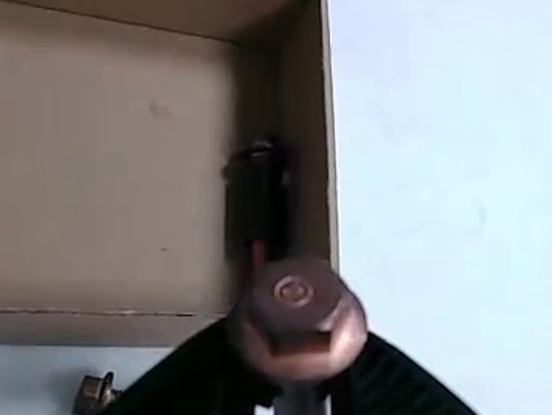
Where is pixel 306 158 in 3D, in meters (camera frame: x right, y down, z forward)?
(0.014, -0.023, 0.326)

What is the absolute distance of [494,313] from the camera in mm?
348

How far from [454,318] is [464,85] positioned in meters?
0.150

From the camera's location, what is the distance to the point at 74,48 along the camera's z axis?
0.345m

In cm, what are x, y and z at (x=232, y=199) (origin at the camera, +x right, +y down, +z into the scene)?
(-2.1, -0.4, 33.8)

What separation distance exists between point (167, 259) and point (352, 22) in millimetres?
186

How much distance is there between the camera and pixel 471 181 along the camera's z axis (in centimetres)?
38.3

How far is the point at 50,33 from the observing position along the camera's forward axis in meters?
0.345

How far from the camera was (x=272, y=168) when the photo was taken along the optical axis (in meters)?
0.343

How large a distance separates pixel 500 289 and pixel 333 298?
10.69 inches

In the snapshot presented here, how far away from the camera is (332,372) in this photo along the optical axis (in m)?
0.110

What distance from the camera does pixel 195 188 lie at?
1.098 ft

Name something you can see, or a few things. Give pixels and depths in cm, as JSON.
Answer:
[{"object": "white table", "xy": [532, 168], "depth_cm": 40.1}]

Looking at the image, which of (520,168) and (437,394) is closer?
(437,394)

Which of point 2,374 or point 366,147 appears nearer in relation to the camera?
point 2,374

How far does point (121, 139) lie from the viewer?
33.4 cm

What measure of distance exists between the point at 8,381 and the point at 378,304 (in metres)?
0.162

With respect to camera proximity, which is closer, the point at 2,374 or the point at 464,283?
the point at 2,374
